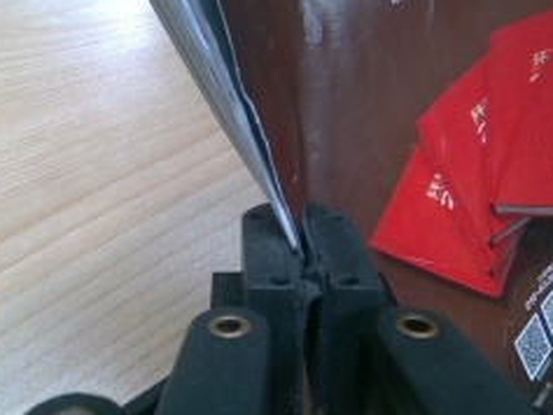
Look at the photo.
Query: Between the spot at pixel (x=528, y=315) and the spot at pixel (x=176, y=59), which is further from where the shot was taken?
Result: That's the spot at pixel (x=176, y=59).
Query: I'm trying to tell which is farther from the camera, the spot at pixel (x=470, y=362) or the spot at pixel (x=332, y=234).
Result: The spot at pixel (x=332, y=234) is deeper.
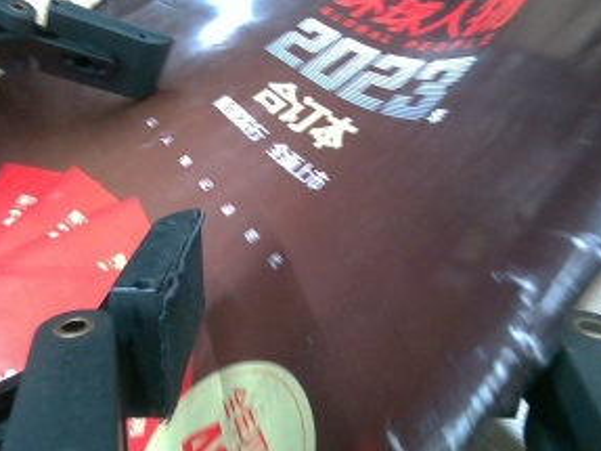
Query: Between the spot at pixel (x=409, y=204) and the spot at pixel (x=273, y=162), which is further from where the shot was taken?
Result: That's the spot at pixel (x=273, y=162).
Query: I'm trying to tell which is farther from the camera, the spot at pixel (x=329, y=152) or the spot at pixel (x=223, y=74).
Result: The spot at pixel (x=223, y=74) is deeper.
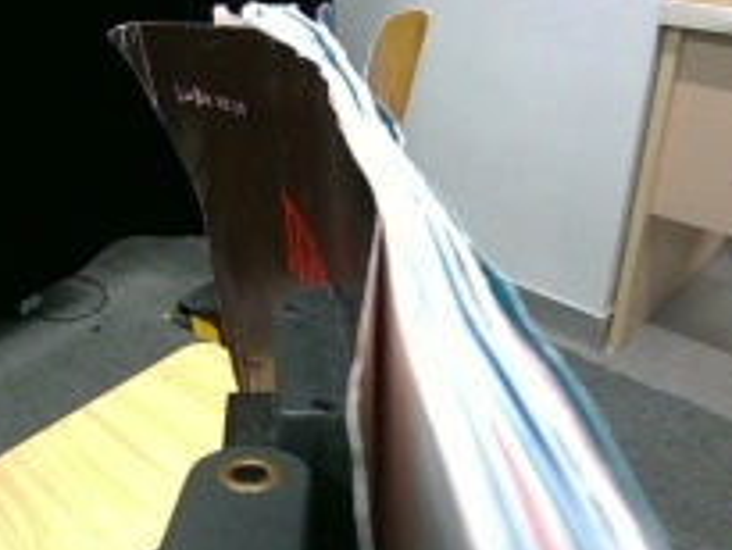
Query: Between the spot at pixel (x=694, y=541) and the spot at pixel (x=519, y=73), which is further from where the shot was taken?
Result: That's the spot at pixel (x=519, y=73).
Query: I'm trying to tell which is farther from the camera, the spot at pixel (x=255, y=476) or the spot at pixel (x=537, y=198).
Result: The spot at pixel (x=537, y=198) is deeper.
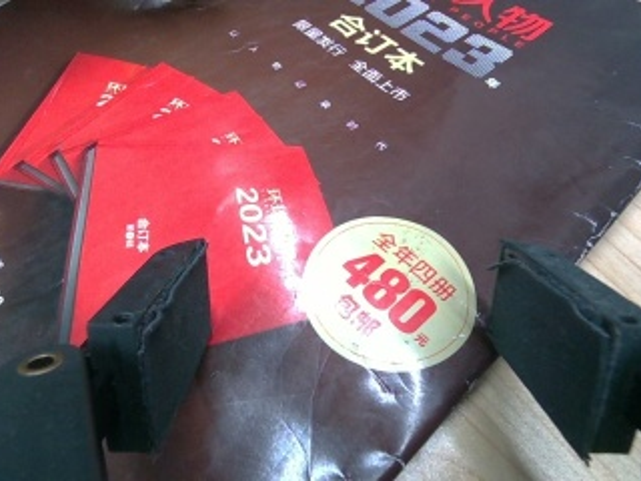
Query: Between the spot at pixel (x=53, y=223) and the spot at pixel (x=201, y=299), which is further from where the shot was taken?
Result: That's the spot at pixel (x=53, y=223).
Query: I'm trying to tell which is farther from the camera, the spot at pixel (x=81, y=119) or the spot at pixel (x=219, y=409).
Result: The spot at pixel (x=81, y=119) is deeper.
